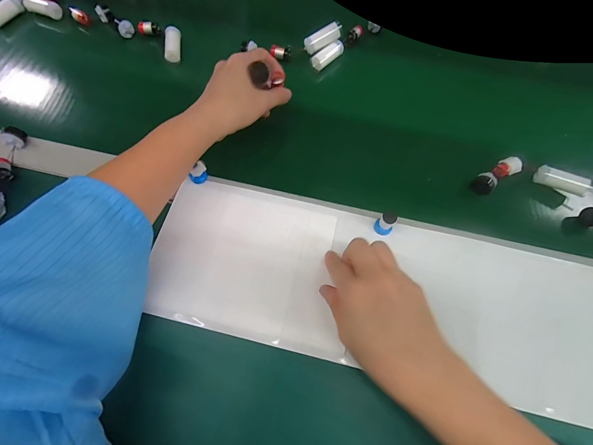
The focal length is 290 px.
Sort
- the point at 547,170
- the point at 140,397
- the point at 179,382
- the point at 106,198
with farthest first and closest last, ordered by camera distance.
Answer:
the point at 547,170 → the point at 179,382 → the point at 140,397 → the point at 106,198

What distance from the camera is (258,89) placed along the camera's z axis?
308mm

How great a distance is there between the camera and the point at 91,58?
1.710 feet

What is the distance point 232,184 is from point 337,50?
0.825 ft

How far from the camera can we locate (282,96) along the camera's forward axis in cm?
33.5

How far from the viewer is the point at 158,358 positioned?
28.5cm

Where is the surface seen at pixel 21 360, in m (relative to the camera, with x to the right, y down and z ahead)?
(-0.148, 0.074, 0.158)

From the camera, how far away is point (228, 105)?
284 millimetres

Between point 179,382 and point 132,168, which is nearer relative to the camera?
point 132,168

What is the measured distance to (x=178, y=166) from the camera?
26.6 cm

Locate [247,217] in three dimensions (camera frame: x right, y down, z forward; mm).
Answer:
(-53, -5, 320)

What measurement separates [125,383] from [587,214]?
1.654 feet

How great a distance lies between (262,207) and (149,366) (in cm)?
18.9

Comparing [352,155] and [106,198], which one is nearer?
[106,198]

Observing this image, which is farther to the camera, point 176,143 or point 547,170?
point 547,170

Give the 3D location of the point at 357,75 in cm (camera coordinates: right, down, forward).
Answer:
(11.0, -26.3, 52.8)

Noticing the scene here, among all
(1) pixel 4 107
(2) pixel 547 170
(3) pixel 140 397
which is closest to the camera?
(3) pixel 140 397

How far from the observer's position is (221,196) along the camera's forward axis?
13.11 inches

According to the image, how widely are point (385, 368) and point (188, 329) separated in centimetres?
20.5

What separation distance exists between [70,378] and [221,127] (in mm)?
224

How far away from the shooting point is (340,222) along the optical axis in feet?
1.05

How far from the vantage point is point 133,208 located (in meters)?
0.23

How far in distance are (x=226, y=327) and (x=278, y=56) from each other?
362 millimetres
